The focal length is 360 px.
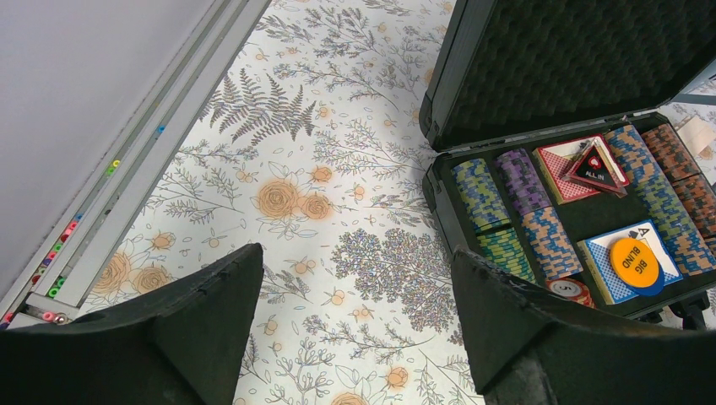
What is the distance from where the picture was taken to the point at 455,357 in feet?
1.178

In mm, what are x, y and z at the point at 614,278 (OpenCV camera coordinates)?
(246, 70, 347)

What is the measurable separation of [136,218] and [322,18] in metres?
0.338

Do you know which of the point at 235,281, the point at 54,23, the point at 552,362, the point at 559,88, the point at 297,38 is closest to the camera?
the point at 552,362

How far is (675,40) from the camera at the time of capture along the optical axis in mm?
373

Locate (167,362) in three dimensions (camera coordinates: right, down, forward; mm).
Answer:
(-40, 33, 75)

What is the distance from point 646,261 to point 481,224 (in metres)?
0.168

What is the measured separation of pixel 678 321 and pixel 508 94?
0.307 metres

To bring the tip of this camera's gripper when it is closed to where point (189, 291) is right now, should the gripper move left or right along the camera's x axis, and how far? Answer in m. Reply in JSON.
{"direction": "left", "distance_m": 0.041}

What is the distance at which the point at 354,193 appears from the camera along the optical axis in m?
0.401

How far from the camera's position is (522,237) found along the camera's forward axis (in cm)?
35.3

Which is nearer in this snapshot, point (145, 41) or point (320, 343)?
point (320, 343)

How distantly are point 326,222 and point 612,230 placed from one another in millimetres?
300

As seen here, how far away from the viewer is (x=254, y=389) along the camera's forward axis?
0.321 meters

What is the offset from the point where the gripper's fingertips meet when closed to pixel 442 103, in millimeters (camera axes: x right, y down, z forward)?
(77, -111, 175)

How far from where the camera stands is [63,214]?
15.27 inches

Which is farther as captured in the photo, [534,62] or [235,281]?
[534,62]

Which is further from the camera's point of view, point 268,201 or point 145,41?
point 145,41

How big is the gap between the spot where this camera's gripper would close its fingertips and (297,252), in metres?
0.230

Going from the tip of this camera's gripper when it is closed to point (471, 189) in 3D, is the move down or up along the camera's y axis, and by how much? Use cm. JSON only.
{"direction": "up", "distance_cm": 3.5}

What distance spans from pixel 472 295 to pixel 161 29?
479mm

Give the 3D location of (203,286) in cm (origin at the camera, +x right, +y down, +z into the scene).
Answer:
(-4.1, 2.1, 9.6)

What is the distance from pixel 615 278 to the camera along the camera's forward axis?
13.67 inches

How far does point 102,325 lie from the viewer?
0.066 m

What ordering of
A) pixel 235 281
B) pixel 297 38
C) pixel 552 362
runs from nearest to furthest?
pixel 552 362 → pixel 235 281 → pixel 297 38

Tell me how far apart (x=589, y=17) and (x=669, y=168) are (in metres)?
0.225

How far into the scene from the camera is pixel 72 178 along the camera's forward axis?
1.254 feet
